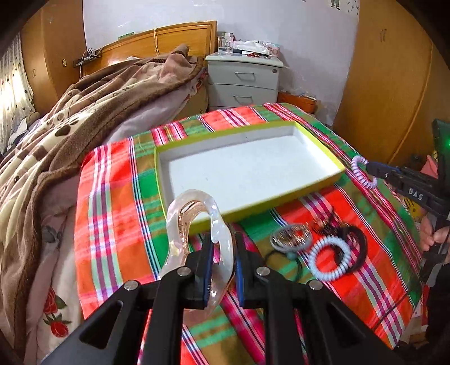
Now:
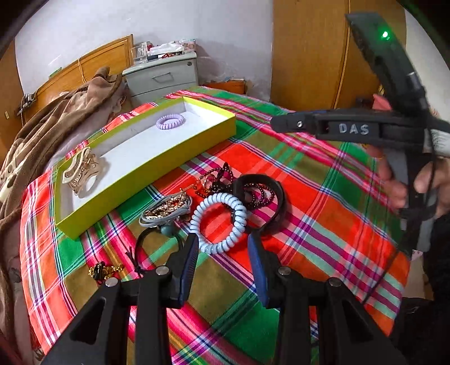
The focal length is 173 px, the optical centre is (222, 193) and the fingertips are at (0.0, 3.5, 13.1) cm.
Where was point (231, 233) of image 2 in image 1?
[339, 269]
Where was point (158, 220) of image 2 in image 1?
[291, 248]
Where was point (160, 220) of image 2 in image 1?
[292, 248]
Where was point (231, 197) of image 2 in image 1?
[343, 243]
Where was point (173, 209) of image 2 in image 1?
[300, 240]
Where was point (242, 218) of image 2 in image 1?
[348, 260]
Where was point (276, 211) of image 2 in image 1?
[357, 257]
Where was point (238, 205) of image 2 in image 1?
[347, 250]
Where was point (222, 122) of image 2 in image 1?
[337, 173]
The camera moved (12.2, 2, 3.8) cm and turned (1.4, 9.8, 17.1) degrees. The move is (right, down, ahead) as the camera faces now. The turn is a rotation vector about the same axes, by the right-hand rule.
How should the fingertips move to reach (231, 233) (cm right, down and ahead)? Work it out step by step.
Match in image 1: (339, 269)
Lens distortion: too large to triangulate
Depth ≈ 13.5 cm
Right of the camera = (x - centre x) × depth / focal length = (231 - 222) × 13.5 / 173 = 0.7 cm
Down from the camera = (y - centre y) × depth / focal length = (233 - 193) × 13.5 / 173 = 3.1 cm
From the fingertips = (right, down, depth) - fingertips = (0.7, 3.1, 13.5) - (0.0, 3.5, 13.1) = (0.7, -0.4, 0.4) cm
Between the fingers? maybe
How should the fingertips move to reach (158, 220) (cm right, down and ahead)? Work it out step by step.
Match in image 1: (291, 248)
Lens distortion: too large to triangulate
Depth ≈ 14.5 cm
Right of the camera ≈ -5.6 cm
Down from the camera ≈ 2.4 cm
From the fingertips = (right, down, depth) - fingertips = (-5.6, 2.4, 14.5) - (0.0, 3.5, 13.1) = (-5.6, -1.1, 1.4) cm
Between the fingers? no
